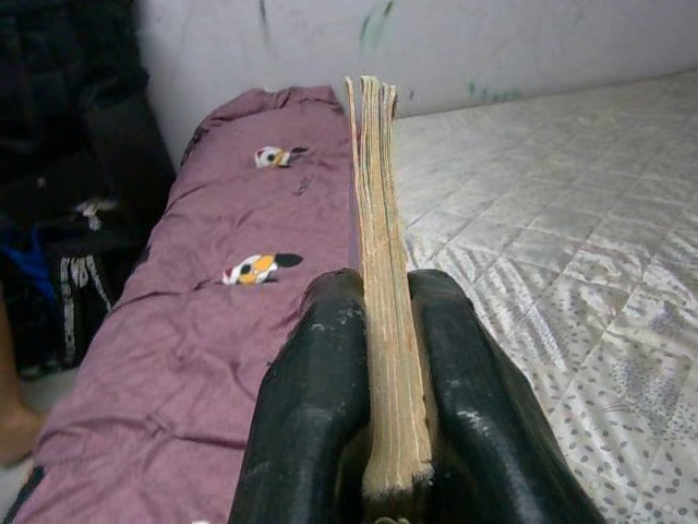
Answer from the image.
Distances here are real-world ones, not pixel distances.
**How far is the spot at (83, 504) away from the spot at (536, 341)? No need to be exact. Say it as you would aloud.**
Five hundred fifty-two millimetres.

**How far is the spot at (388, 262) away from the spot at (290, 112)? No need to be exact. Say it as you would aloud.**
One thousand two hundred fifty-seven millimetres.

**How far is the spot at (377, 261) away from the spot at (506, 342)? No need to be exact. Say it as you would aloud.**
Five hundred thirty-seven millimetres.

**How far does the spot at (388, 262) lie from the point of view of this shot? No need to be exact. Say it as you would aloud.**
Ninety-two millimetres.

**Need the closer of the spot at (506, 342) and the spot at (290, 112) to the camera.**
The spot at (506, 342).

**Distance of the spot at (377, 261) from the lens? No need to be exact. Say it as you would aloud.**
Ninety-two millimetres.

